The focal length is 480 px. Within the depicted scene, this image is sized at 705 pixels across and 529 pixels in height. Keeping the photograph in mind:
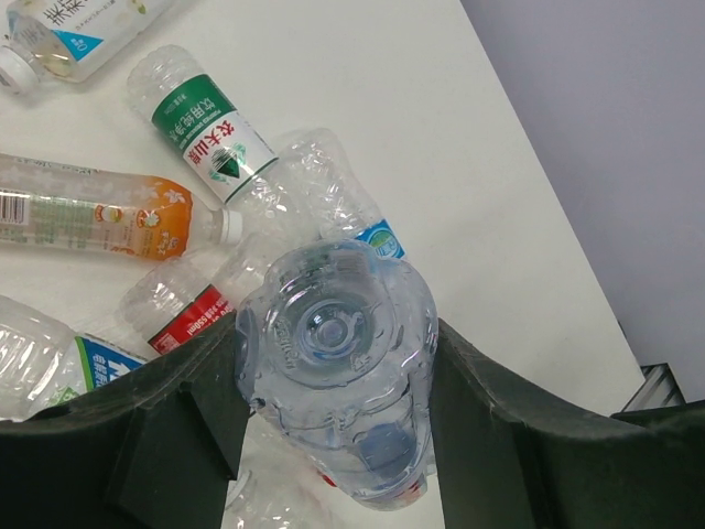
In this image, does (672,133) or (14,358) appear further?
(672,133)

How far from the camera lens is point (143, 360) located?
322 mm

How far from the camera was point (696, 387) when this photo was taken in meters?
0.708

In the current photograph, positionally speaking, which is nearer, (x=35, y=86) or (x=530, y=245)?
(x=35, y=86)

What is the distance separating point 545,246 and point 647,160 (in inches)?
6.76

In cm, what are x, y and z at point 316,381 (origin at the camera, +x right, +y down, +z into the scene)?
(-1.0, 3.3, 13.3)

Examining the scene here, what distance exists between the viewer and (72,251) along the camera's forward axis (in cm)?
36.6

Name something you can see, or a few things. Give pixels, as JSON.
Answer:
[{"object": "clear bottle", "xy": [326, 331]}]

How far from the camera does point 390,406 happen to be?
5.35 inches

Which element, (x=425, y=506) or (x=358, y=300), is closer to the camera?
(x=358, y=300)

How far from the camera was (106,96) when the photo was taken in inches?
16.07

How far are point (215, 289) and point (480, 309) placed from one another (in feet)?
1.075

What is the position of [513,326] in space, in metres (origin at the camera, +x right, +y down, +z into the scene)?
(0.199, 0.077, 0.586)

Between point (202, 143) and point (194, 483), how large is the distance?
13.25 inches

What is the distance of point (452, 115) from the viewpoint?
62.5cm

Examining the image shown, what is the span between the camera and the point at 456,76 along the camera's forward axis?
65.0 cm

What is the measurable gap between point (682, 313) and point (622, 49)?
0.375 m

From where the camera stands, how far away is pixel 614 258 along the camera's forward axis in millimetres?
716
